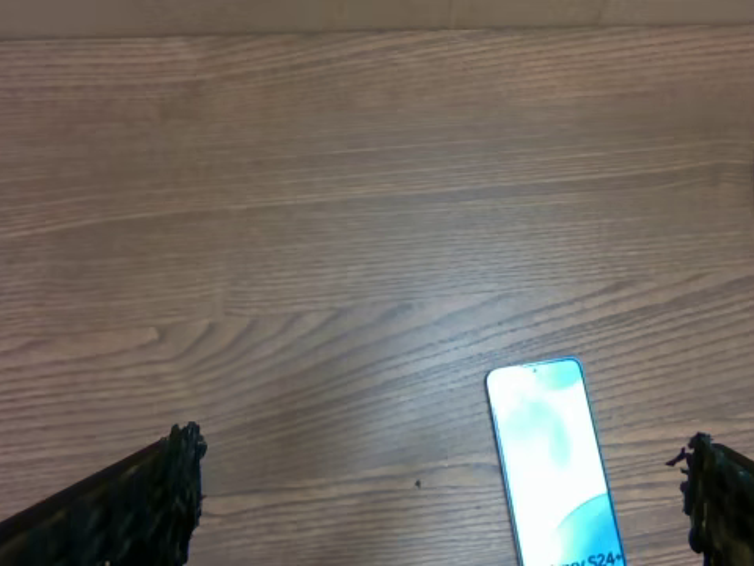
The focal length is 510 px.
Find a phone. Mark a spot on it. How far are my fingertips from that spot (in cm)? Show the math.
Where the fingertips would meet: at (443, 465), depth ≈ 9.5 cm
Phone: at (561, 502), depth ≈ 36.7 cm
Forward = object depth - fingertip depth = 36.7 - 9.5 = 27.2 cm
Right of the fingertips ≈ 8.2 cm
Down from the fingertips ≈ 12.3 cm
Distance = √(forward² + right² + down²) = √(27.2² + 8.2² + 12.3²) = 31.0 cm
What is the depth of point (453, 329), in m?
0.399
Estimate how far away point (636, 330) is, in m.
0.417
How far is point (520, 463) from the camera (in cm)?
37.1
